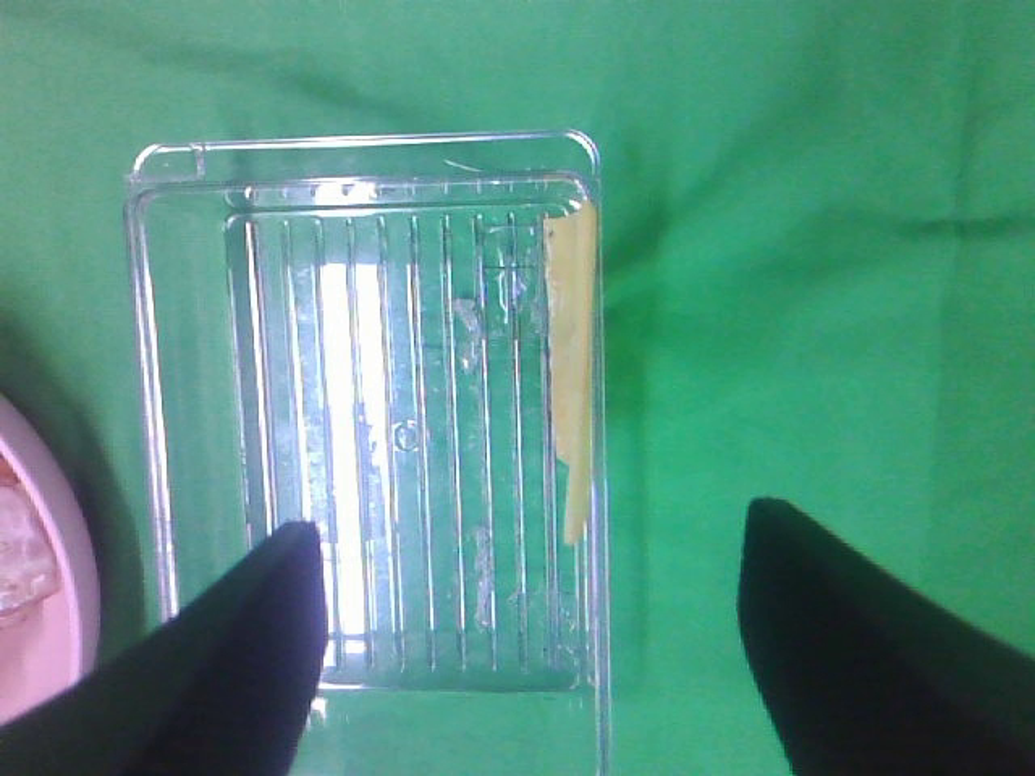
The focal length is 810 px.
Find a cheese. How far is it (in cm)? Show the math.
Location: (570, 372)
Edge pixels: (570, 214), (570, 544)
Size in the image = 544 - 214 = 330 px
Real size ≈ 11.4 cm
Distance from the camera = focal length × real size / size in the image = 810 × 11.4 / 330 = 28.0 cm
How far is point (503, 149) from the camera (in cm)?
26.7
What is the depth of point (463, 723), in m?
0.296
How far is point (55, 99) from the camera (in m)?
0.274
